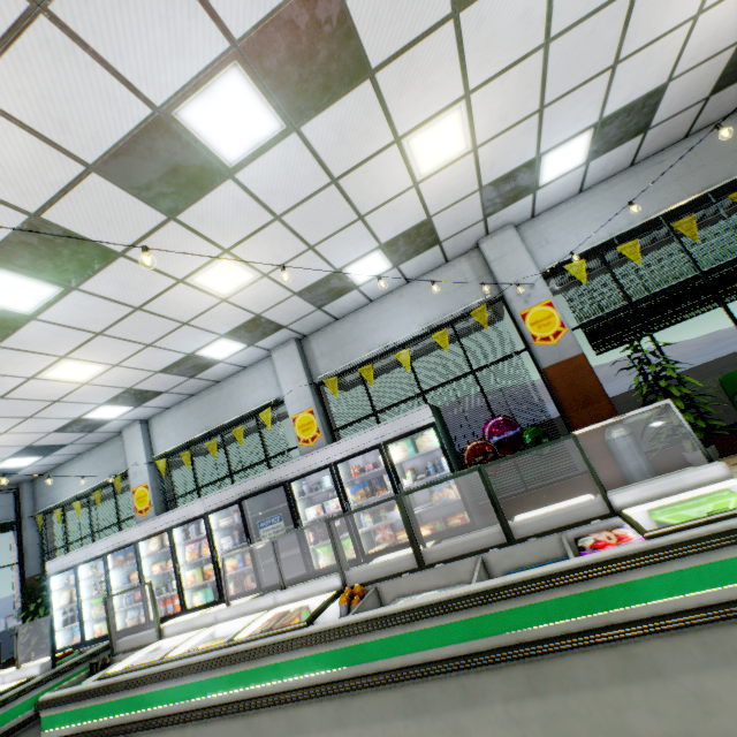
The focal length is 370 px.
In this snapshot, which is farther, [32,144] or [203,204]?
[203,204]

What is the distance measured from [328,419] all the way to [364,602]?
19.6 ft

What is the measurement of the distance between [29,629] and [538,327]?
13.9m

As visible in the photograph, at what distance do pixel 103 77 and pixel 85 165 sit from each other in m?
0.88

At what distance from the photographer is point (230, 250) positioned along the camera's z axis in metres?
5.15

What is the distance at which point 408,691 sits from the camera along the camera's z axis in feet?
6.33

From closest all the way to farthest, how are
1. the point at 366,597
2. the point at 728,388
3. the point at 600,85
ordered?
the point at 366,597 < the point at 600,85 < the point at 728,388

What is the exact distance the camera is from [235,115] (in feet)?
11.5

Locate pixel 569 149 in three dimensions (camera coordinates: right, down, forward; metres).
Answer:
(3.06, -3.34, 5.62)

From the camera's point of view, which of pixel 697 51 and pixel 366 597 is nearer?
pixel 366 597

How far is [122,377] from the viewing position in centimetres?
743

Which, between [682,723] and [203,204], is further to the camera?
[203,204]

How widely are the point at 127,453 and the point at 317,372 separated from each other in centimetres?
590

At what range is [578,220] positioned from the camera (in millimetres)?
6840

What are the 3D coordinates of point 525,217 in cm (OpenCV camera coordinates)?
(299, -288, 702)

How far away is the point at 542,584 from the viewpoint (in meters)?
1.70

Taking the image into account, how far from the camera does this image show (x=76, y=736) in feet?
8.43

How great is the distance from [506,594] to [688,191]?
775 centimetres

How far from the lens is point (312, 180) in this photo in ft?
14.8

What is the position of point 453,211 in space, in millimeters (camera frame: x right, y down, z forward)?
(1393, -2588, 6066)

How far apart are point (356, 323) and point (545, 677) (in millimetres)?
7024

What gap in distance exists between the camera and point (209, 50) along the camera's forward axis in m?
2.97

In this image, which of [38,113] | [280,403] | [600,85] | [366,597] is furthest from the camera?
[280,403]
